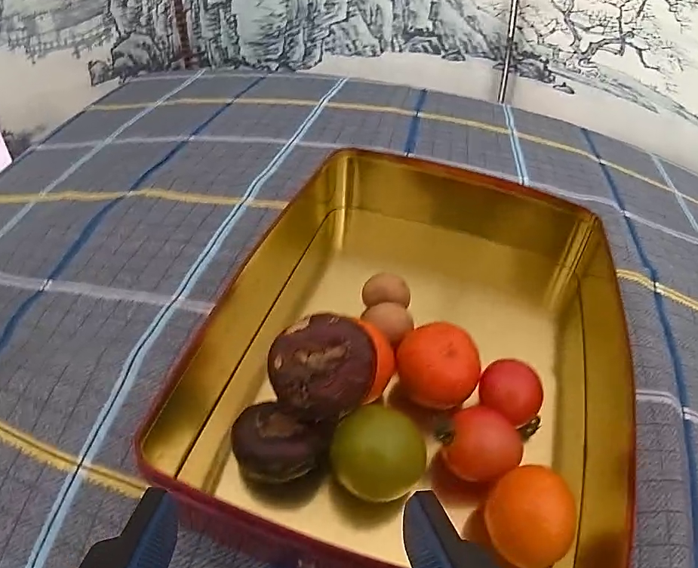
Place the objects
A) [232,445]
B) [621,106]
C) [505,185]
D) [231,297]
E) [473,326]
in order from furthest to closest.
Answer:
[621,106]
[505,185]
[473,326]
[231,297]
[232,445]

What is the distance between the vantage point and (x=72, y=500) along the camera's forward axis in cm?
16.2

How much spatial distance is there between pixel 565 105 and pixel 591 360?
1.826ft

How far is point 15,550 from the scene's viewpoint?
0.455 ft

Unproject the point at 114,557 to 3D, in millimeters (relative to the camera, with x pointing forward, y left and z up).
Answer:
(67, 44, -50)

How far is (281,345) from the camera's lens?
171 mm

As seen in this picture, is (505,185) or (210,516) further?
(505,185)

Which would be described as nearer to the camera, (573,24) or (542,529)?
(542,529)

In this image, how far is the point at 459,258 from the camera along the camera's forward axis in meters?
0.294

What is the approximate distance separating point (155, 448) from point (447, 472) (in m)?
0.121

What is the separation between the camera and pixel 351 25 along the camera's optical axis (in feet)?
2.038

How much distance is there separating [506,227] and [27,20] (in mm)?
871

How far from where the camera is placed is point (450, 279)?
278 millimetres

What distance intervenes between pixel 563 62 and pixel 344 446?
67.4cm

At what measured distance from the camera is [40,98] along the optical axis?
0.721 m

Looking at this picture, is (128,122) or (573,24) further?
(573,24)

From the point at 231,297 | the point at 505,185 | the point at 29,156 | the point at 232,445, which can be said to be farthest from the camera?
the point at 29,156

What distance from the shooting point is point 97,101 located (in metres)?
0.545

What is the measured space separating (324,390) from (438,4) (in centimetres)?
63.1

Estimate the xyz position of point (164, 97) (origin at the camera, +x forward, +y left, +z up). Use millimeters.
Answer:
(528, 223, 248)

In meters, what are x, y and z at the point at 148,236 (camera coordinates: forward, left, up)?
(0.303, 0.138, 0.038)

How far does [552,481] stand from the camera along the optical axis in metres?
0.153

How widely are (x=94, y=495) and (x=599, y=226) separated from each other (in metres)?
0.312
